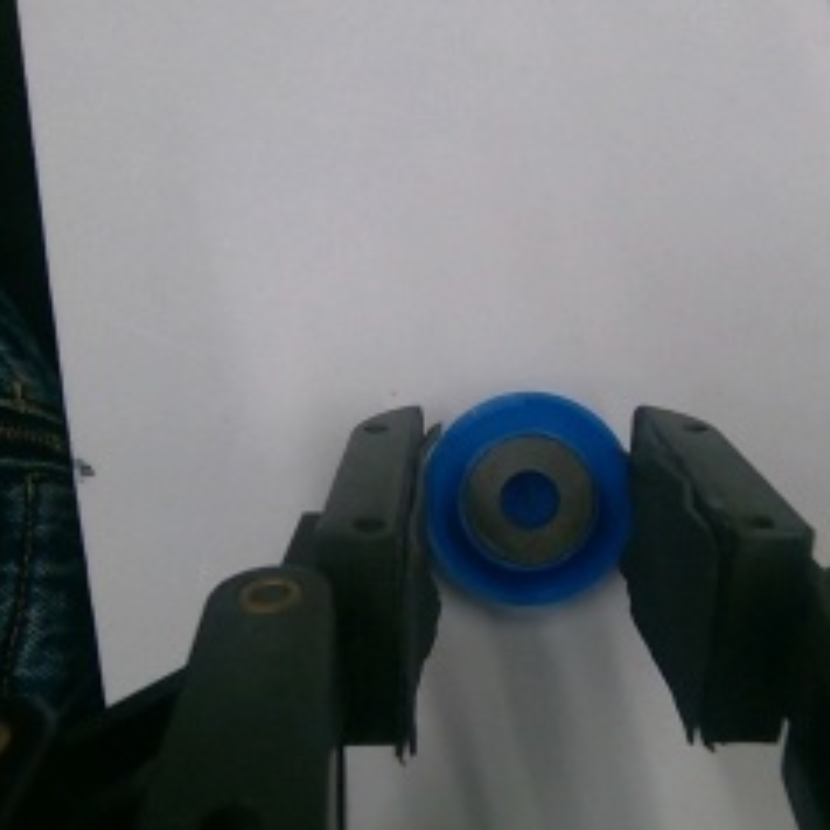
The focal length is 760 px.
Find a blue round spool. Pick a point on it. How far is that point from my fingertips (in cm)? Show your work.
Where the fingertips would meet: pixel (521, 464), depth ≈ 11.2 cm
Blue round spool: pixel (516, 415), depth ≈ 8.8 cm
Forward = object depth − fingertip depth = 8.8 − 11.2 = -2.4 cm
Right of the fingertips ≈ -0.2 cm
Down from the fingertips ≈ -0.7 cm
Straight-line distance = √(forward² + right² + down²) = √((-2.4)² + (-0.2)² + (-0.7)²) = 2.5 cm
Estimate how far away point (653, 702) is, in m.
0.106
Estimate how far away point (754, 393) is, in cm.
11.5
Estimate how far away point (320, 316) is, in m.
0.118
